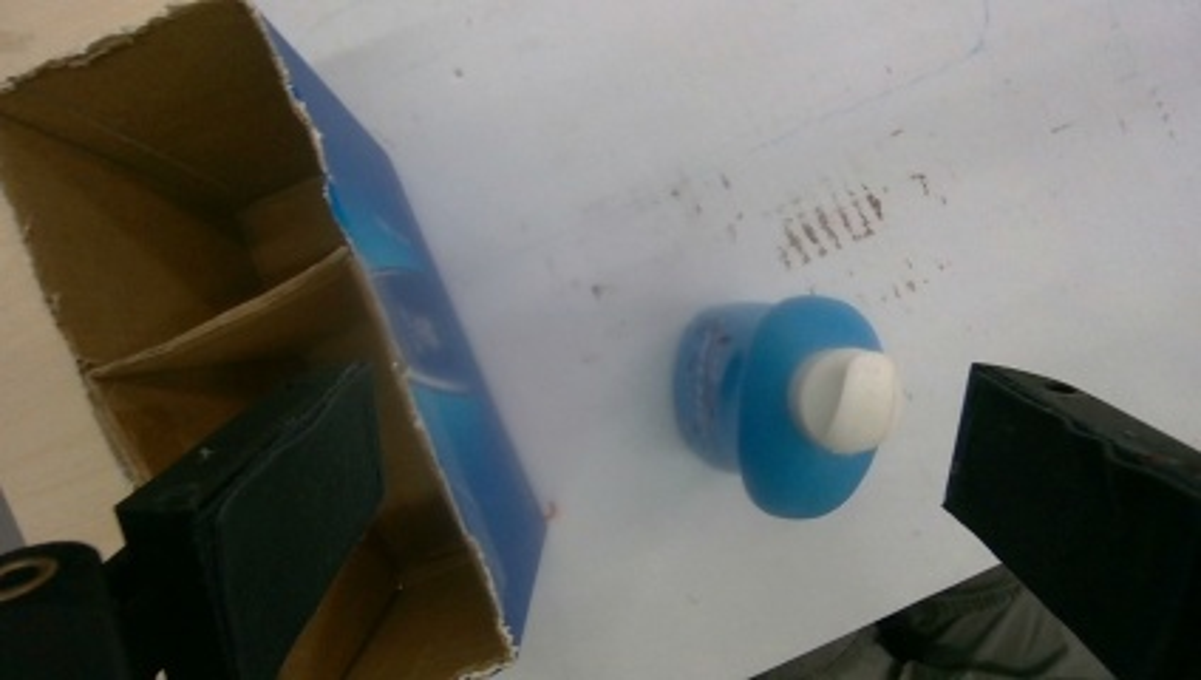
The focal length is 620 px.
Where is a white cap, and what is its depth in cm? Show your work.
Pixel: (845, 389)
Endpoints: (791, 400), (899, 400)
Span in the image = 899 - 791 = 108 px
True span ~ 3.1 cm
Depth = focal length * true span / span in the image = 620 * 3.1 / 108 = 17.8 cm
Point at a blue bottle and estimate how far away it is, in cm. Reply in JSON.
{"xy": [786, 386], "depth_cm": 20.2}
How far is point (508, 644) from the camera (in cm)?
20.9
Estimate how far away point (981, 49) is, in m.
0.38
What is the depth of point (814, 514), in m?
0.23
